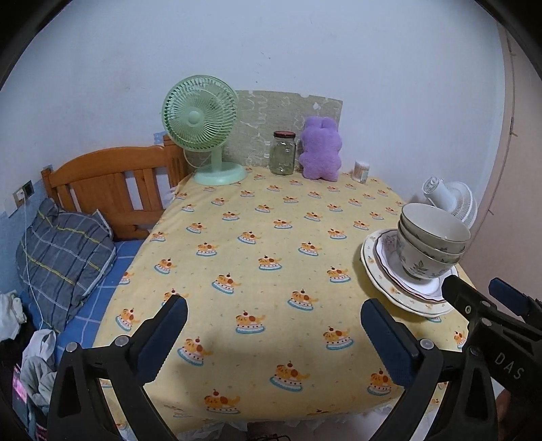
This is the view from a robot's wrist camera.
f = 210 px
The photo places the wooden bed at (112, 190) at a depth of 70.7 cm.
Between the cloth-covered table at (271, 271) and the spot at (414, 85), the nearer to the camera turns out to be the cloth-covered table at (271, 271).
The camera sees the spot at (415, 323) at a depth of 24.3 cm.
From the viewpoint of this photo, the spot at (221, 344) is 22.4 cm away.
Seen from the camera, the spot at (422, 235) lies at a depth of 22.4 cm.
The distance between the lens and the spot at (246, 283) is 30.7 cm.
The spot at (162, 114) is at a depth of 42.7 cm.
